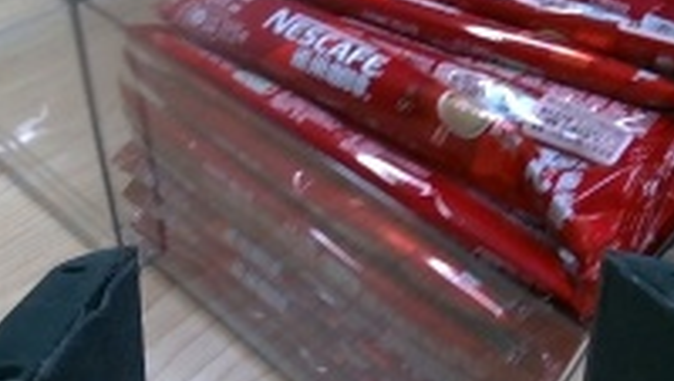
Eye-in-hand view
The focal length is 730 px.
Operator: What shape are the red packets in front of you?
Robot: Long, narrow sticks
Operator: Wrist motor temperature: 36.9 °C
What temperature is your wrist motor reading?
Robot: 36.9 °C
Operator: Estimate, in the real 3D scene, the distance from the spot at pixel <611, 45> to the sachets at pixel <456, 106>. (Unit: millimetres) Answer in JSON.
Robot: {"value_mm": 66}
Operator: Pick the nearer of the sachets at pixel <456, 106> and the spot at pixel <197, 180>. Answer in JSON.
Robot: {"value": "sachets at pixel <456, 106>"}
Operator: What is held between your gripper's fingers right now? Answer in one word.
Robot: Nothing
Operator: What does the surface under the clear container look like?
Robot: Light wood grain
